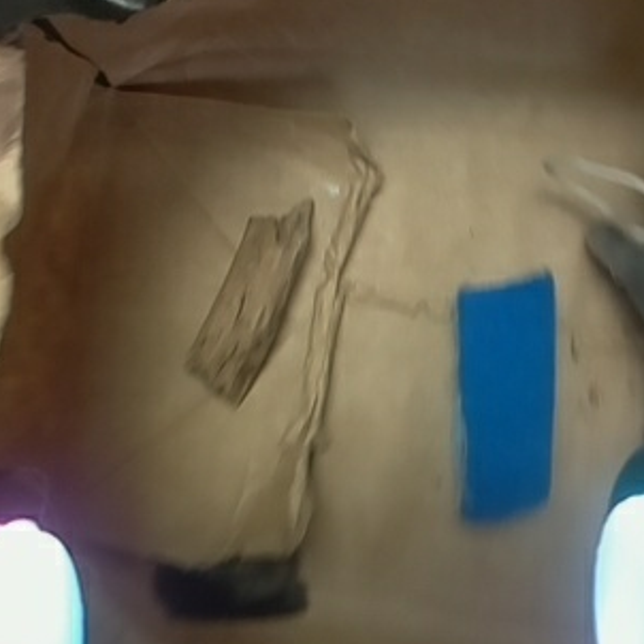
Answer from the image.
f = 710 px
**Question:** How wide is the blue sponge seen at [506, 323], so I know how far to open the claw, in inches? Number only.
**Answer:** 1.1

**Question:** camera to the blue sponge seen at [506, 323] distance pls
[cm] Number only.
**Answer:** 20.6

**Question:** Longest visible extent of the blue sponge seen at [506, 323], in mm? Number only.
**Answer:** 67

